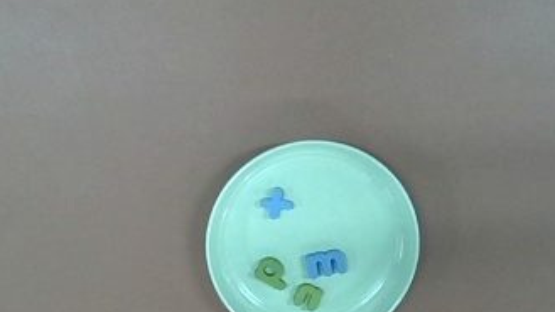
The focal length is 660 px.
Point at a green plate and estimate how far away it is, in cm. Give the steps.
Position in the image: (312, 233)
Edges: (206, 243), (419, 243)
Span in the image = 419 - 206 = 213 px
Real span ~ 19.9 cm
Distance from the camera = focal length * real span / span in the image = 660 * 19.9 / 213 = 61.7 cm
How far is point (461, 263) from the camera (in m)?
0.644
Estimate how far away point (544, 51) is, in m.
0.612
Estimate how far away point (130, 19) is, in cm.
60.4
